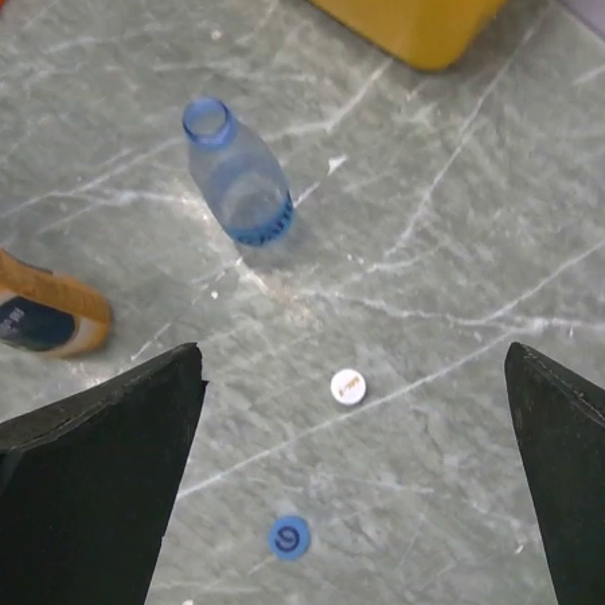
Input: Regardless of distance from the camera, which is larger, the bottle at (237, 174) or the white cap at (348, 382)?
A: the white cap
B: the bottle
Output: B
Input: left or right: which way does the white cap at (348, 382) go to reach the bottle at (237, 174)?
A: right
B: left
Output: B
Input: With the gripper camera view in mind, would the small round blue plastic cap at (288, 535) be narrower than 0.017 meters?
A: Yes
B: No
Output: B
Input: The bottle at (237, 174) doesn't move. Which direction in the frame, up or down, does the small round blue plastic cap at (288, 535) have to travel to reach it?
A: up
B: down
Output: A
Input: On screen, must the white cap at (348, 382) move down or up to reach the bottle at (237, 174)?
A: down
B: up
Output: B
